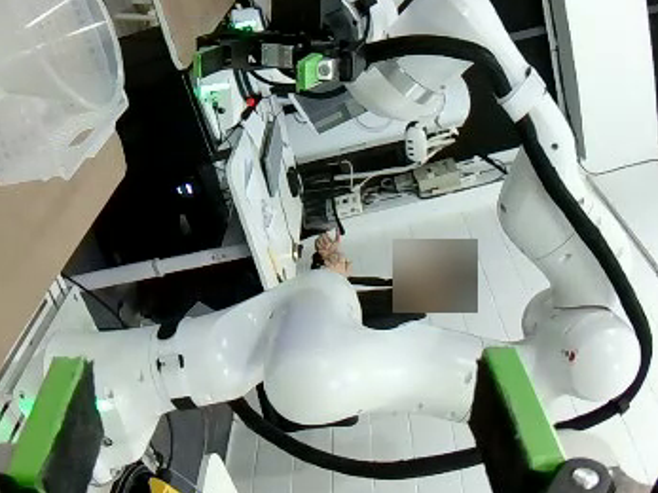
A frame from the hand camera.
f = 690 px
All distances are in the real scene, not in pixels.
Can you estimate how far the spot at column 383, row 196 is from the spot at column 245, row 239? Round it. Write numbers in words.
two hundred ninety-eight centimetres
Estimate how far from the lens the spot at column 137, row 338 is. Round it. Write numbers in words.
eighty-one centimetres
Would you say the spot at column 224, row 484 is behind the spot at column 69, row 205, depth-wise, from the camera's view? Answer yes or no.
yes
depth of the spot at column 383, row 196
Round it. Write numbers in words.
four hundred ninety-eight centimetres
